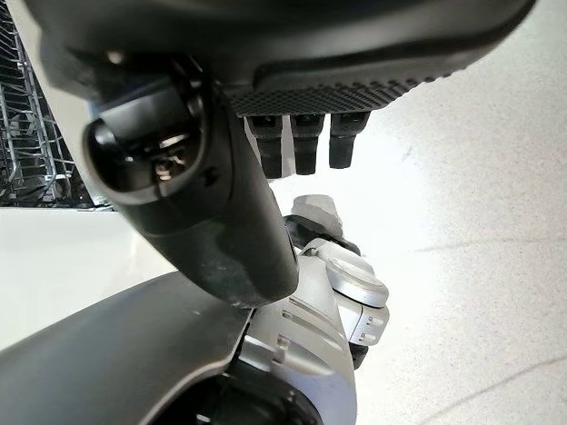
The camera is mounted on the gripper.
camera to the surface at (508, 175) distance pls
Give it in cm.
54.8 centimetres.
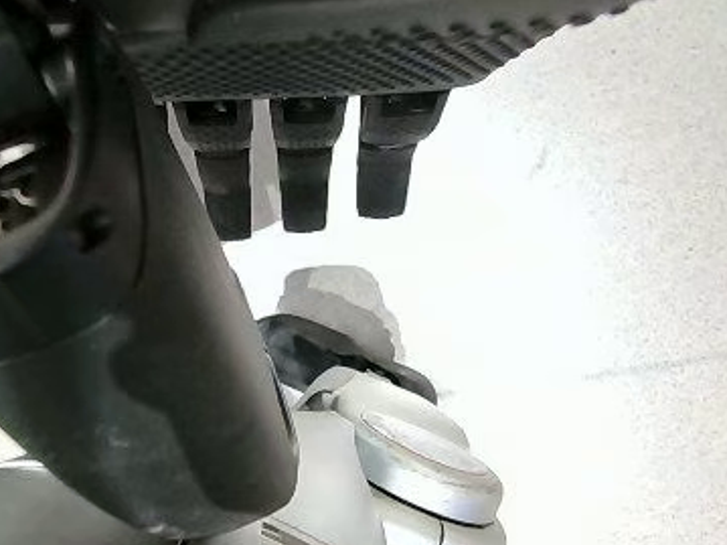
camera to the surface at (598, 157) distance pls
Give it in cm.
61.6 centimetres.
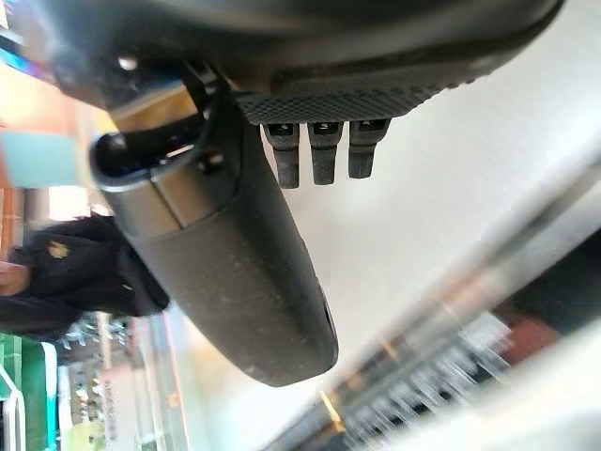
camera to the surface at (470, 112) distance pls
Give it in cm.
16.0 centimetres.
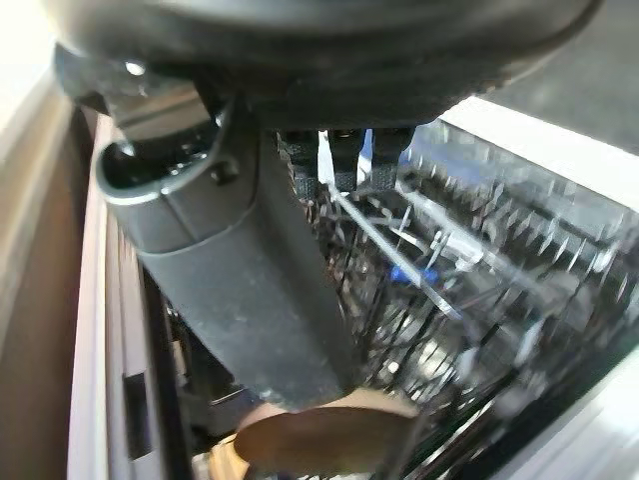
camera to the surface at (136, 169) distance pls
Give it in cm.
5.1 centimetres.
